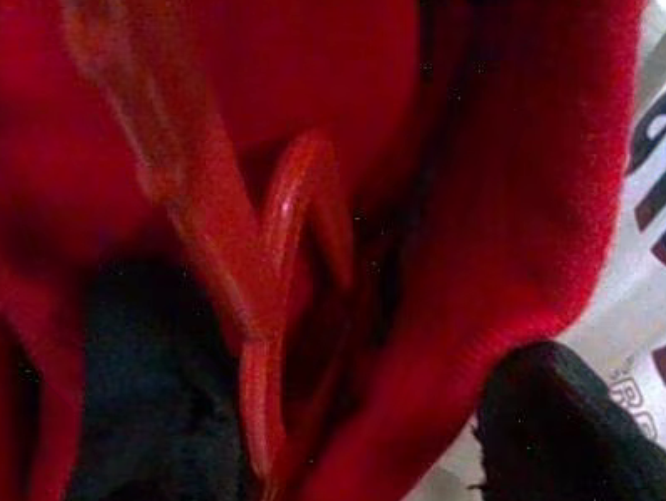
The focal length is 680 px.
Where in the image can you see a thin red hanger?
(215, 220)

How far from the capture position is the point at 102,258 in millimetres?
84

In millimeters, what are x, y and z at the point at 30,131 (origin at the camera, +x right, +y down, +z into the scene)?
(-36, -14, 81)

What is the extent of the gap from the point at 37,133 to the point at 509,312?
2.50 inches

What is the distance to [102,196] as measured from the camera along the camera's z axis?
0.264ft

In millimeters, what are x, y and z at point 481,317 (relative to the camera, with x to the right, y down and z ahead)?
(20, 9, 90)

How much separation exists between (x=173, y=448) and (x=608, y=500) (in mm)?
44

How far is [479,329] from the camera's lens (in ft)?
0.296

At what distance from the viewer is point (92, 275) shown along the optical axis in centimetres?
8.5

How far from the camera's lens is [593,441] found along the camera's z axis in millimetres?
71

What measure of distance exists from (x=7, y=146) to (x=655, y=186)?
1.178 feet

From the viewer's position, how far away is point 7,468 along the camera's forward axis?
0.356 feet

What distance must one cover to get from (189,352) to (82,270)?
0.065ft

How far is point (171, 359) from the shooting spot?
0.075 m

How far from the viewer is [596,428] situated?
2.84 inches
